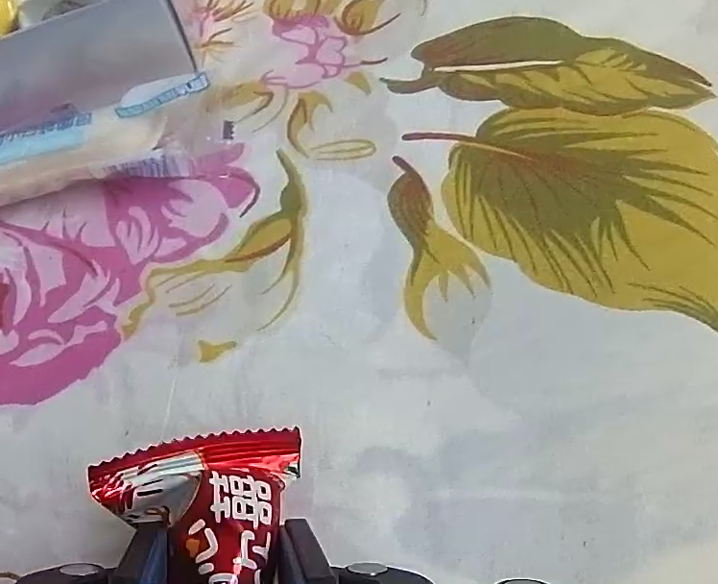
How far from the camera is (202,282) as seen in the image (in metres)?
0.210

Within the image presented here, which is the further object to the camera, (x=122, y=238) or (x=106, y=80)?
(x=106, y=80)

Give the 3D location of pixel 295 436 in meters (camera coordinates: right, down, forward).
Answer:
(-0.013, 0.029, 0.143)

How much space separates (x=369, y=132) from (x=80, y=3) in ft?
0.420

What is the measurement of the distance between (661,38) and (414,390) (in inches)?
6.81

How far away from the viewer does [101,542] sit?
0.557 ft

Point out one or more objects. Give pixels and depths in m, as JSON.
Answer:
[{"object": "floral cloth", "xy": [562, 376], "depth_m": 0.184}, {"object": "red candy", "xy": [216, 568], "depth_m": 0.121}]

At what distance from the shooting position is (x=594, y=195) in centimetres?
21.3

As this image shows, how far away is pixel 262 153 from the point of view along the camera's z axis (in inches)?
9.24

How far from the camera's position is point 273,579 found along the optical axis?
0.412 feet

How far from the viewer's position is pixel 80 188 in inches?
9.31

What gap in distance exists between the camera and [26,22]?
0.244 meters

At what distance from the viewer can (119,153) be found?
220 mm

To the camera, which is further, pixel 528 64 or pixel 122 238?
pixel 528 64

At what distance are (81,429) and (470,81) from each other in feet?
0.563

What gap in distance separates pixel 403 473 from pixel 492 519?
2.5 centimetres

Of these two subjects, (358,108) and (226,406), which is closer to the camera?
(226,406)

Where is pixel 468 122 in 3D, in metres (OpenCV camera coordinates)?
(0.038, -0.056, 0.233)
